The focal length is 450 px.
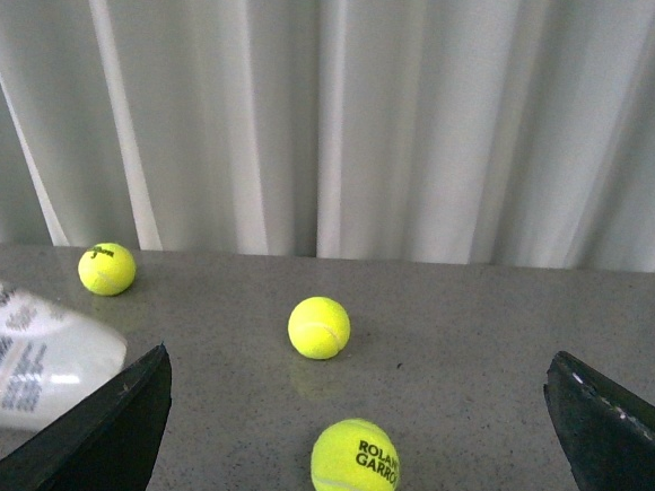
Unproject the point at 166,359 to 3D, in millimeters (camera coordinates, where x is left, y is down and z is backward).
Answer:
(35, 25, -96)

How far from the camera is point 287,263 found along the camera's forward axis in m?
0.682

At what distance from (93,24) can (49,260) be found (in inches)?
13.69

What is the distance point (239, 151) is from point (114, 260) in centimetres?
22.0

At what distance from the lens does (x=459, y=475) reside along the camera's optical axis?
0.376 metres

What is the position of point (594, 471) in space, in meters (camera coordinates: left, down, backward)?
(-0.050, 0.043, -0.084)

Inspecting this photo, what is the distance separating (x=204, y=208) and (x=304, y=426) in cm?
40.2

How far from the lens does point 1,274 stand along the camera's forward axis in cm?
63.2

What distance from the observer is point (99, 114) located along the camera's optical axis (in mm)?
625

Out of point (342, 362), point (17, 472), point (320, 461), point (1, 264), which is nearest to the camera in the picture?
point (17, 472)

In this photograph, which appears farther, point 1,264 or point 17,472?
point 1,264

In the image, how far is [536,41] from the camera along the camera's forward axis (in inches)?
21.79

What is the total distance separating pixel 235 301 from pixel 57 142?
13.67 inches

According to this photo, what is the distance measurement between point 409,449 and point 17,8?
667 mm

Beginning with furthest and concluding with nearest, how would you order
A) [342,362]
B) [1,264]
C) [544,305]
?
1. [1,264]
2. [544,305]
3. [342,362]

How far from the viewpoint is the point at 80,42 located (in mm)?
575

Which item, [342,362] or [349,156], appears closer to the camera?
[342,362]

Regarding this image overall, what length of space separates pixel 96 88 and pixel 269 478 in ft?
1.770

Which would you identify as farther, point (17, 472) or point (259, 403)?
point (259, 403)

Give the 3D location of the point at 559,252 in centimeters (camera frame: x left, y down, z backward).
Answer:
(-34.6, 1.0, -67.8)

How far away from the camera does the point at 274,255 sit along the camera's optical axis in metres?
0.701

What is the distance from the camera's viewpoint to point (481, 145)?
59.9 cm

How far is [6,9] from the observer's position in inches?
21.08
